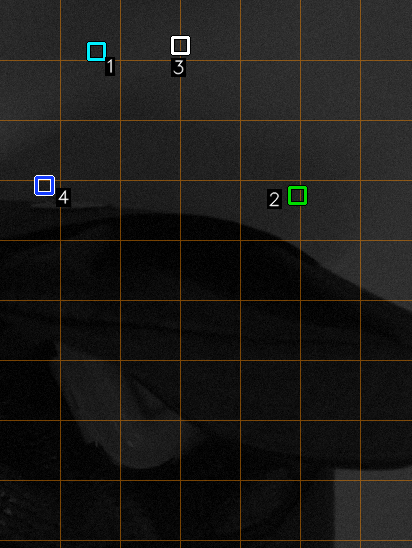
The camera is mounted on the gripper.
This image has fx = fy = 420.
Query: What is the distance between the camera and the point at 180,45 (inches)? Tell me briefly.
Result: The camera is 10.8 inches from the point at 180,45.
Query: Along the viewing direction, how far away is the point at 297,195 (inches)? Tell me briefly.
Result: About 13.4 inches from the camera.
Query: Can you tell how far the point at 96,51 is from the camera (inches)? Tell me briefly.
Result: Looks like 10.3 inches.
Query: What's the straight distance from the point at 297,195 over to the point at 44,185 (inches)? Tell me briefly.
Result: approx 7.4 inches
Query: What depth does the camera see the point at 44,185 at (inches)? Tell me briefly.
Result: Around 11.0 inches.
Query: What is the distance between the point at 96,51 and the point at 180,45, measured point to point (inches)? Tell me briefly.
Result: I'd say 2.1 inches.
